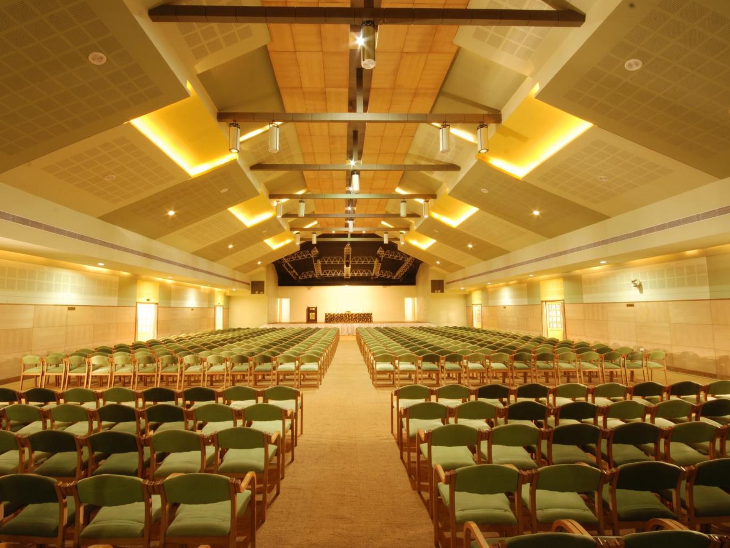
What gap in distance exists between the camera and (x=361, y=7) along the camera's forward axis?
5.58 m

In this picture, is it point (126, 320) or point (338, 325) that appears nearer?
point (126, 320)

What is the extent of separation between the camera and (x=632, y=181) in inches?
354

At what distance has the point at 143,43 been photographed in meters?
5.43

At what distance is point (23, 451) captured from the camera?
10.4 ft

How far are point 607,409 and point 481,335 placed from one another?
36.3 feet

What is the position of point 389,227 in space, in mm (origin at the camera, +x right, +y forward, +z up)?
(1284, 21472, 2534)

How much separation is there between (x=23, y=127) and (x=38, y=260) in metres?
6.37

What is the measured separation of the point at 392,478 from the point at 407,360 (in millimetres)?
5182

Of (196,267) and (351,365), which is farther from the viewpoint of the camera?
(196,267)

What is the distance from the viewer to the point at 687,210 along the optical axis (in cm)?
856

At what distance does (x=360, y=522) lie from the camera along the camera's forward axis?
134 inches

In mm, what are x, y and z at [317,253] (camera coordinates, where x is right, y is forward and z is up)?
(-3605, 29165, 1515)

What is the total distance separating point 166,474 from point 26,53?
5.48m

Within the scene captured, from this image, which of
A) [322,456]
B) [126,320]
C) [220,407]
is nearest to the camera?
[220,407]

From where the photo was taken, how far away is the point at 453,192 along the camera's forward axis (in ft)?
44.3

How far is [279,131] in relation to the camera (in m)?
10.9

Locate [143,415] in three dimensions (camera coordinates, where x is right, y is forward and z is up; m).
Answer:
(-2.52, 4.37, -1.60)

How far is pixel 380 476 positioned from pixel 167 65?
21.5 feet

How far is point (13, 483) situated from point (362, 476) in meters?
3.13

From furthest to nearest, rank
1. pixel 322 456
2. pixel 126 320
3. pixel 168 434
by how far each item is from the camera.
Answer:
pixel 126 320, pixel 322 456, pixel 168 434

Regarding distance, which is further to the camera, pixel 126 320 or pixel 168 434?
pixel 126 320

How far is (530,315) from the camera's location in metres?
20.4
